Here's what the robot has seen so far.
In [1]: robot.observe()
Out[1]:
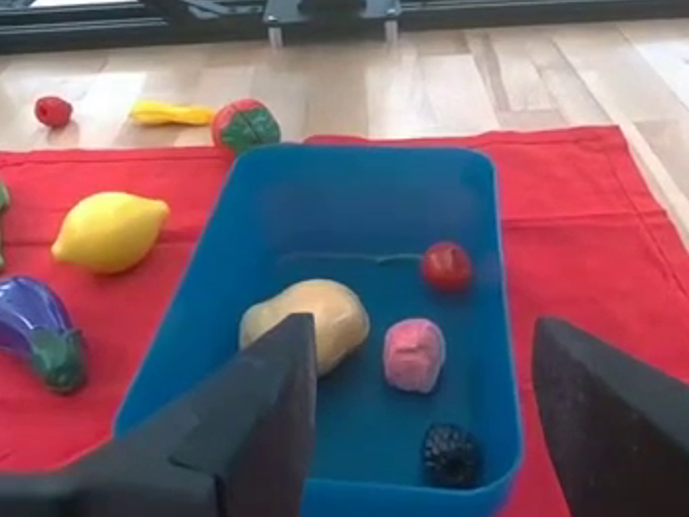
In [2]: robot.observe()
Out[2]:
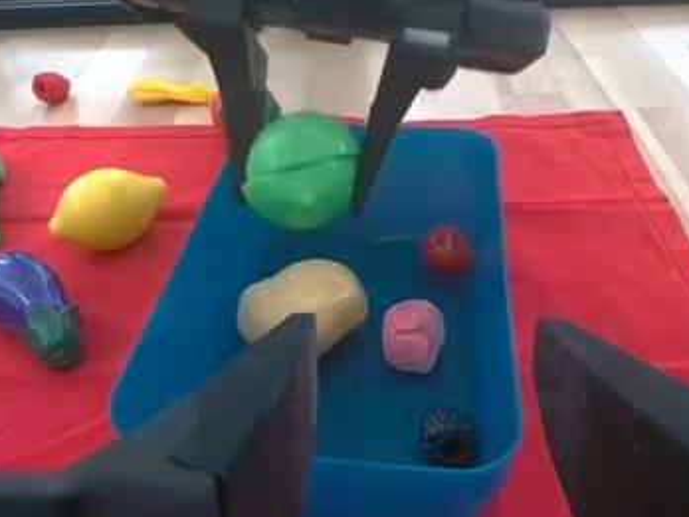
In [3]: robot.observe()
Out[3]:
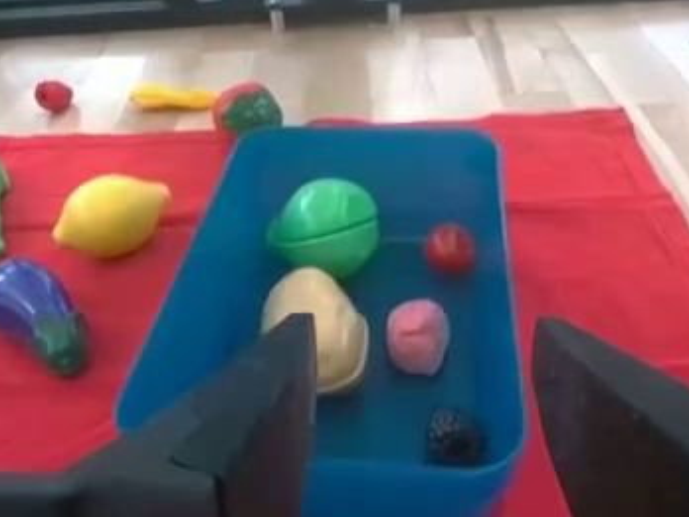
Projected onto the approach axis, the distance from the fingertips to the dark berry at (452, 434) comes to 10.7 cm.
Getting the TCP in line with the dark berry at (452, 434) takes 2.3 cm right and 9.3 cm down.
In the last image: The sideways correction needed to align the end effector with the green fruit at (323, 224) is 3.0 cm left.
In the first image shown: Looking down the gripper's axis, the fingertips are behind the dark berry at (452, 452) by 10.5 cm.
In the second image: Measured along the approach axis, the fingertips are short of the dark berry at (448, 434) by 10.6 cm.
